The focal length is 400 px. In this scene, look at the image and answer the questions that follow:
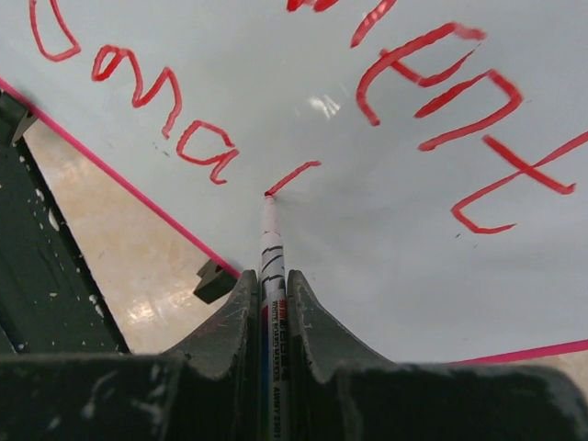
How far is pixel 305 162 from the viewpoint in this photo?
16.4cm

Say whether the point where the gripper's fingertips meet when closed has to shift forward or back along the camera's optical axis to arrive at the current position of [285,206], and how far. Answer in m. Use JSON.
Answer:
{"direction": "forward", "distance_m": 0.036}

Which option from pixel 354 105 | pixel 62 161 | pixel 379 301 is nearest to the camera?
pixel 354 105

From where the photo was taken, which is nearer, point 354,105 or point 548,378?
point 548,378

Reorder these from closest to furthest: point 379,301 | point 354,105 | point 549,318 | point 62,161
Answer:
1. point 354,105
2. point 549,318
3. point 379,301
4. point 62,161

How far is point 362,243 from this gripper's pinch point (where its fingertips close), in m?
0.05

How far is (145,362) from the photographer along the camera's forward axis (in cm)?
3.4

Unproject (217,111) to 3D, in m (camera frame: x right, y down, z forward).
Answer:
(-0.031, -0.045, 0.162)

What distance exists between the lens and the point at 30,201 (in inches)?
9.87

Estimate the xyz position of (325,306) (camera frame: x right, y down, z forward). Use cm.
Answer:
(1.8, 4.8, 22.4)

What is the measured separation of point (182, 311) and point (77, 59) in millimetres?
173

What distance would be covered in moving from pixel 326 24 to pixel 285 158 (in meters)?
0.06

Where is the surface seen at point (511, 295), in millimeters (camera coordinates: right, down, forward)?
(92, 32, 168)

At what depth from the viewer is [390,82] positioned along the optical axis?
0.435ft

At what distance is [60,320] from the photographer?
10.51 inches

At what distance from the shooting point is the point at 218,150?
0.18 m

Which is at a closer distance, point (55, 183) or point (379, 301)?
point (379, 301)

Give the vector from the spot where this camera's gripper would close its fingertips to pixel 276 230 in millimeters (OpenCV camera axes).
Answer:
(-1, -18, 13)

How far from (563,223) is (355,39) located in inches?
3.81

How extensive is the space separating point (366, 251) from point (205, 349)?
0.12 m

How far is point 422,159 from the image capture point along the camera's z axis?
5.77 inches

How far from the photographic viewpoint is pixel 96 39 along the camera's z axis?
16.1cm

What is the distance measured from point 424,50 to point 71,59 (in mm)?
149

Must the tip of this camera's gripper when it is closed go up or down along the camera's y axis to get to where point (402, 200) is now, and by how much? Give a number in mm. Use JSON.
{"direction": "up", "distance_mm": 30}

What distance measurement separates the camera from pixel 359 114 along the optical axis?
0.14m

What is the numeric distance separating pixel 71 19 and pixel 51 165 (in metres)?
0.12

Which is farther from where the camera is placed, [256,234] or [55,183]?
[55,183]
